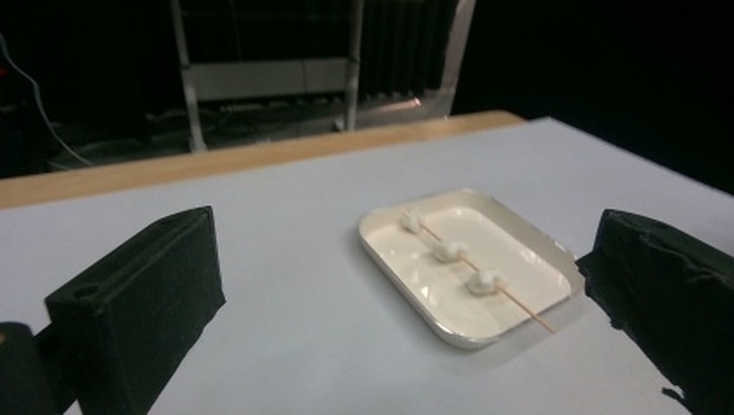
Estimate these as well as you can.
the wooden skewer at (520,305) z-depth ... 27.7 cm
the wooden skewer at (520,305)–pixel (57,165) distance ... 179.4 cm
distance camera to pixel (161,379) ... 6.9 cm
viewer distance to pixel (314,35) ... 188.3 cm
